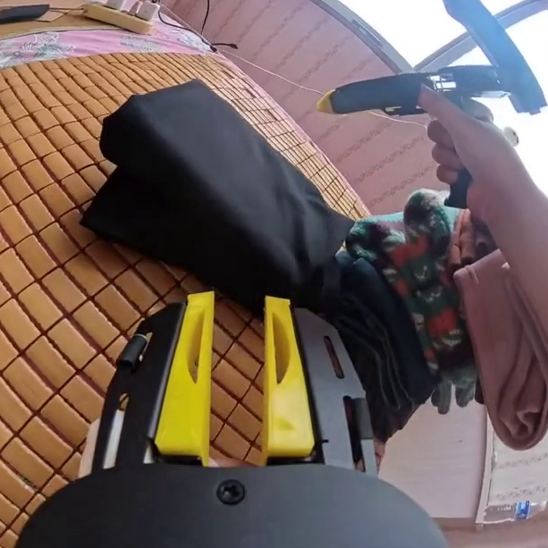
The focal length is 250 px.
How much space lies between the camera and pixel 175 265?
0.205 m

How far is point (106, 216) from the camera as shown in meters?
0.168

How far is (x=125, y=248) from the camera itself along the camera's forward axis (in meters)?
0.183

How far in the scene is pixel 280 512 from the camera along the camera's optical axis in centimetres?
3.8

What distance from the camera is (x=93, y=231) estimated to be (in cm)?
16.4

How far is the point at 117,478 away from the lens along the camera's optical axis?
0.037 m

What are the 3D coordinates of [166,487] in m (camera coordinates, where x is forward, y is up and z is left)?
(0.039, -0.046, 0.022)

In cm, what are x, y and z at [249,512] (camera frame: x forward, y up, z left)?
(3.7, -4.9, 0.3)

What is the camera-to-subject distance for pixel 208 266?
20.4cm

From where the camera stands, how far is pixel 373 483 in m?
0.045

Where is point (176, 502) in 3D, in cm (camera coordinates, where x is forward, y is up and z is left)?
(3.6, -4.8, 1.9)

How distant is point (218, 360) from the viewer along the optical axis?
0.199 metres
